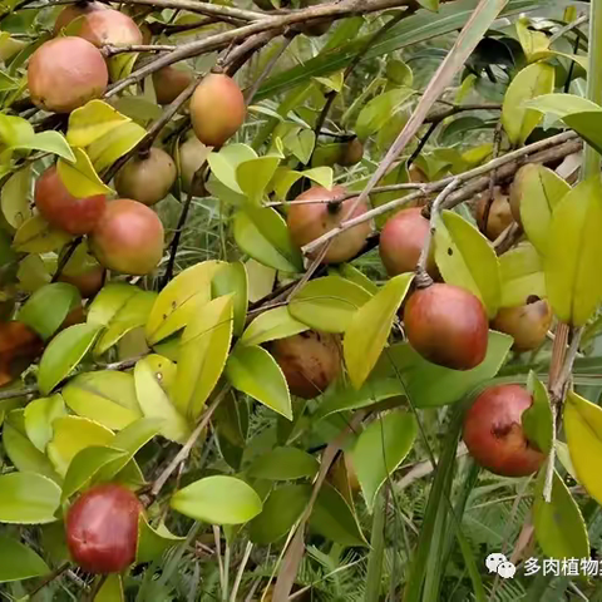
- the yellow-green leaf @ [373, 329] overall length (cm): 5.1
- range the camellia fruit @ [103, 528] to the glossy leaf @ [202, 356] (cm): 9.8
- longest side of the fruit stem @ [428, 242] (cm): 5.1
- the camellia fruit @ [103, 528] physical width (cm): 3.8
- depth to the fruit stem @ [428, 242] (cm): 64.8
- length estimate for the glossy leaf @ [202, 356] (cm): 5.7
- the green leaf @ [440, 378] depth (from camera) (cm): 71.2
